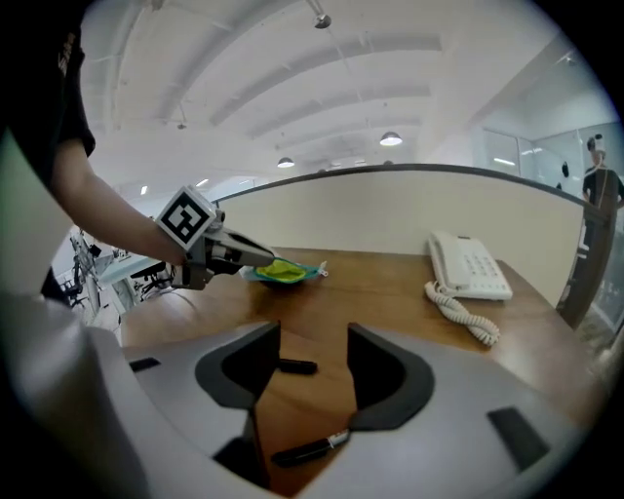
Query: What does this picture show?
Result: A gripper's view of a wooden desk with a white corded telephone, black pen-like items and a green and blue item that a person is reaching toward with another hand-held gripper.
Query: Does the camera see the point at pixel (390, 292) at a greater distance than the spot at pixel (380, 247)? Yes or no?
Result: no
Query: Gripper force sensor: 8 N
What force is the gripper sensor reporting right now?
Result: 8 N
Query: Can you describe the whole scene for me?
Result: A wooden desk with a low pale partition behind it stands in a bright room with a white ceiling and hanging lamps. A white telephone with a coiled cord sits on the right, while a person on the left holds a gripper bearing a black and white square marker near a green and blue item. Another person stands in the background on the far right, and the camera's own gripper jaws are in the foreground.
